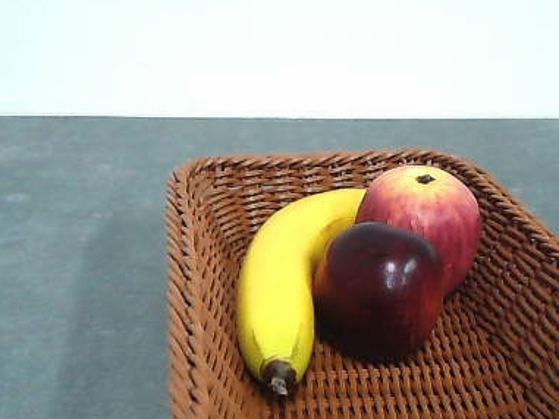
Quick check: width of the dark maroon apple near [380, 273]? Give it in cm.
6.1 centimetres.

Let me know the depth of the banana. Give it in cm.
34.0 centimetres.

Okay, the red-orange apple near [421, 199] versus the brown woven basket: which one's closer to the camera?
The brown woven basket.

